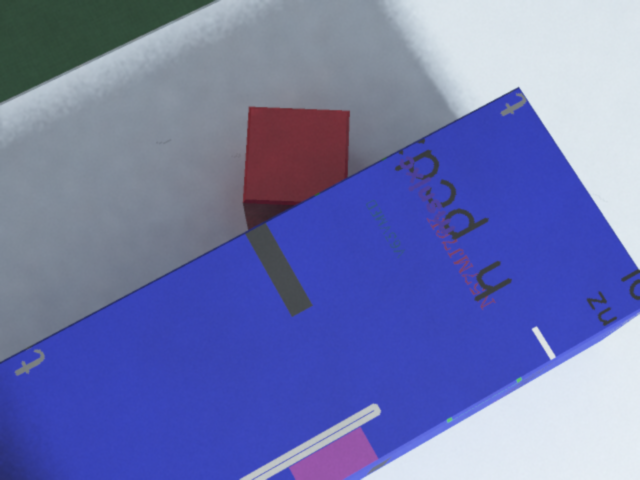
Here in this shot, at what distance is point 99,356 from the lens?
30.9 cm

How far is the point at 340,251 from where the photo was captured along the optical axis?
1.044ft

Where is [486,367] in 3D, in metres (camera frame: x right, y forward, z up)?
(0.048, 0.309, -0.036)

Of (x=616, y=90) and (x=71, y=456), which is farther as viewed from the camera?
(x=616, y=90)

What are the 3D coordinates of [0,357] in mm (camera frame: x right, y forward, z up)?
(-111, 377, -41)

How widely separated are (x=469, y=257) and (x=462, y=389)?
39mm

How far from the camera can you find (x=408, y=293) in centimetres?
31.5

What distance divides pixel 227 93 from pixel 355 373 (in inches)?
5.52

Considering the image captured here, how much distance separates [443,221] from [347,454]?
0.074m

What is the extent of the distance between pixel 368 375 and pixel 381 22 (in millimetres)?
160

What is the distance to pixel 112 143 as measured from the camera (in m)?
0.398

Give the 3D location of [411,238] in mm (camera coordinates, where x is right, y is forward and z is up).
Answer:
(27, 319, 0)

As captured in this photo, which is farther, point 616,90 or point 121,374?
point 616,90

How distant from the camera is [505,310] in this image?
1.030ft

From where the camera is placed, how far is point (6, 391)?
30.6cm

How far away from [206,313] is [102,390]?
36 mm

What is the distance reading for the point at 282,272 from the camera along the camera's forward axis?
1.038ft

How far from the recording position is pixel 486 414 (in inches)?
14.67

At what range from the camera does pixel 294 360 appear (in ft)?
1.015

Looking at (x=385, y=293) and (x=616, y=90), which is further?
(x=616, y=90)

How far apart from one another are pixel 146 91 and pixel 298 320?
0.439ft
